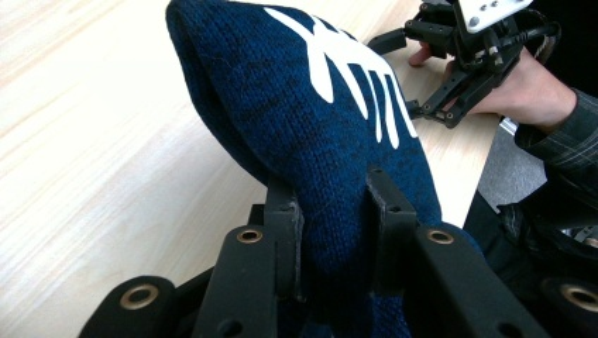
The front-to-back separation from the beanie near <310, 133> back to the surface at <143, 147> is 166 millimetres.
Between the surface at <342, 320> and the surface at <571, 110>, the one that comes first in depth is the surface at <342, 320>.
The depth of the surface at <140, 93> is 266 millimetres.
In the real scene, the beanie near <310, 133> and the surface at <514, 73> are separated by 294 millimetres, point to point.
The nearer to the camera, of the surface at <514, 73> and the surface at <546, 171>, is the surface at <514, 73>.
